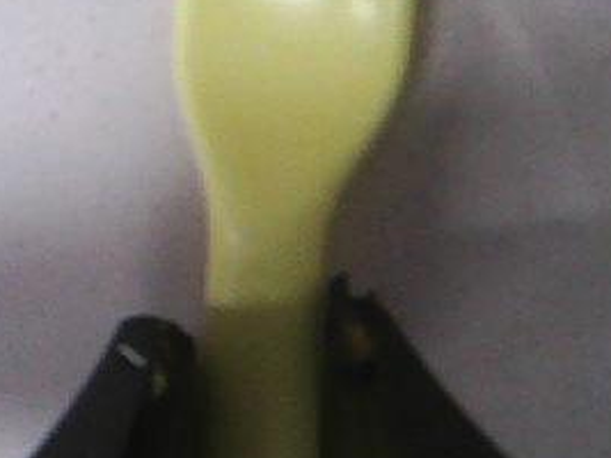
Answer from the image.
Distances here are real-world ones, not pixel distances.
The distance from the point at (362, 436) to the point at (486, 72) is forty-nine millimetres.
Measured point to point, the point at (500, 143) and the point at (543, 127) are five millimetres apart.
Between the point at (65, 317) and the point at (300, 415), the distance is thirty-seven millimetres.
